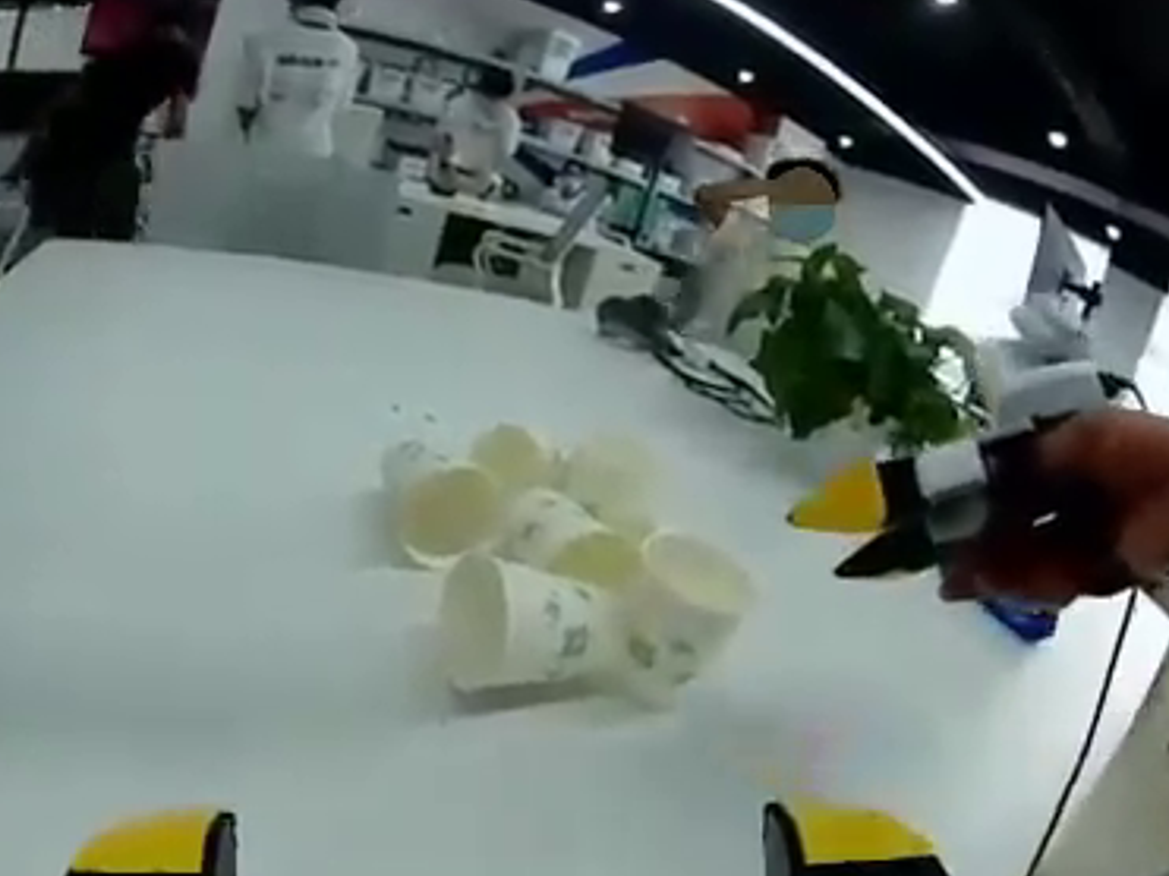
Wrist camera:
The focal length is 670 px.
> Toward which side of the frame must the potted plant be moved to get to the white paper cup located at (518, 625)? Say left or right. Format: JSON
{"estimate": "left"}
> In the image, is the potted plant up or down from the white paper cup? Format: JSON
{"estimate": "up"}
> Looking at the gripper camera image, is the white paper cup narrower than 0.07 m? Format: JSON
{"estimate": true}
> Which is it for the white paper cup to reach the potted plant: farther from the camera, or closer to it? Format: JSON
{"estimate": "farther"}
